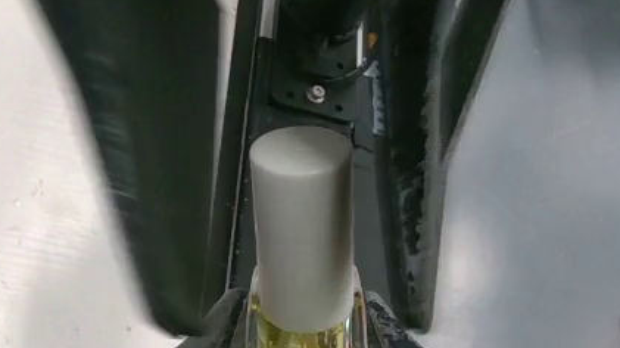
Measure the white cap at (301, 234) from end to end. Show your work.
Physical span ≈ 3.4 cm
Edge pixels: (300, 127), (303, 330)
Apparent span = √((303 − 300)² + (330 − 127)²) = 203 px
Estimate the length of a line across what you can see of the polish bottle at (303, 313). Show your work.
Physical span ≈ 2.1 cm
Edge pixels: (248, 313), (364, 313)
Apparent span = 364 − 248 = 116 px
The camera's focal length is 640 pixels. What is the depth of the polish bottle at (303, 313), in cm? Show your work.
Depth = focal length × physical span ÷ apparent span = 640 × 2.1 ÷ 116 = 11.6 cm
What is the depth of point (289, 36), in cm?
50.3
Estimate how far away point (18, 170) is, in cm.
38.7
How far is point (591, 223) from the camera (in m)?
0.571
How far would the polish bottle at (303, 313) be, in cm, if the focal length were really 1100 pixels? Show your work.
Depth = focal length × physical span ÷ apparent span = 1100 × 2.1 ÷ 116 = 19.9 cm
